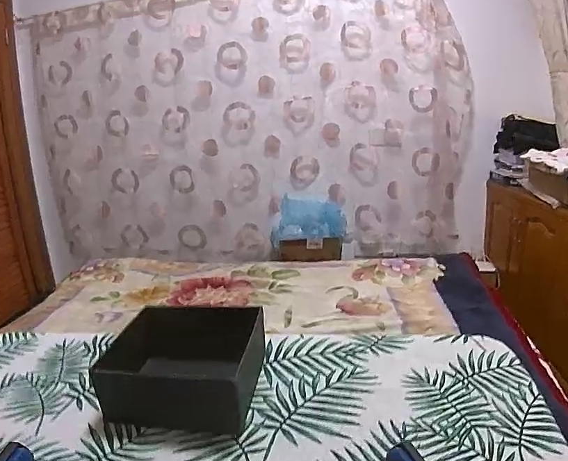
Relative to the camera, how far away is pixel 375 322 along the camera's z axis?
43.24 inches

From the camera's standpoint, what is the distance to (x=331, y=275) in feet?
4.682

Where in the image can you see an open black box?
[181, 366]

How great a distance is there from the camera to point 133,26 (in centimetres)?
202.5

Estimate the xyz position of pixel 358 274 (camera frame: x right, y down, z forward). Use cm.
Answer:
(25.1, 14.1, 142.6)

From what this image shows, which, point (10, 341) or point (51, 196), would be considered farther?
point (51, 196)

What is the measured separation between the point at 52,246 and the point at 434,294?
2085 mm

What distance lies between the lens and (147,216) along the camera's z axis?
226.4 centimetres

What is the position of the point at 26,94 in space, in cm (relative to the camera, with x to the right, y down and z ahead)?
(-139.5, -86.7, 205.8)

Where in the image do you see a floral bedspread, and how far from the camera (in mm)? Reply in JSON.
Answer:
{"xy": [253, 284], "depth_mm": 1384}

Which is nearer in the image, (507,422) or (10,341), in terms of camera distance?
(507,422)

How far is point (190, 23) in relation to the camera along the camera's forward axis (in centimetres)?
203.0

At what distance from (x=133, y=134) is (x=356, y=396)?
2105mm

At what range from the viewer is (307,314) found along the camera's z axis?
3.915ft

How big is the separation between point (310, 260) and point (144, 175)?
0.982 meters

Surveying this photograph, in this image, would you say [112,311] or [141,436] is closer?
[141,436]

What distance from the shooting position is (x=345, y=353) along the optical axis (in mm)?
428

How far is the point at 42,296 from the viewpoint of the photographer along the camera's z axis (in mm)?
1359

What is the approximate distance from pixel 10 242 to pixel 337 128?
1.599 metres
